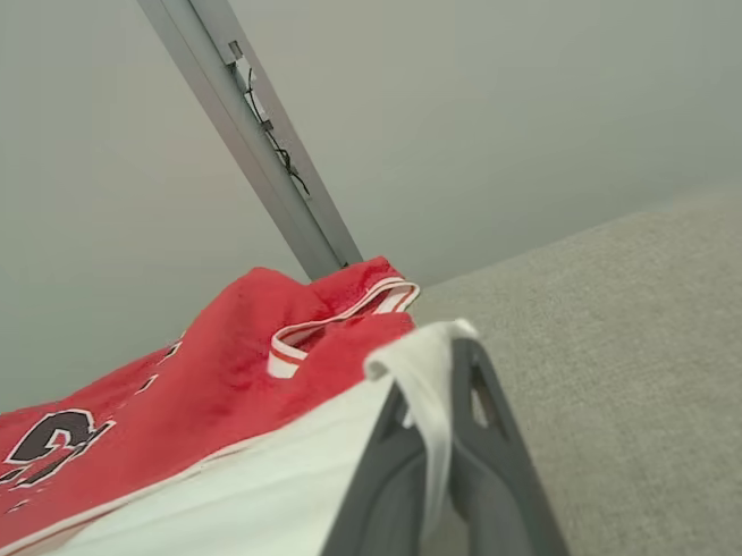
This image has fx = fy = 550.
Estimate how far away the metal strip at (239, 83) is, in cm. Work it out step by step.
Physical span ≈ 6.8 cm
Edges: (202, 106), (264, 69)
Apparent span = √((264 - 202)² + (106 - 69)²) = 72 px
Depth = focal length × physical span / apparent span = 550 × 6.8 / 72 = 51.9 cm
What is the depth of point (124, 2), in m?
0.456
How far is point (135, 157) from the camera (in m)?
0.525
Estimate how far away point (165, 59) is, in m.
0.482
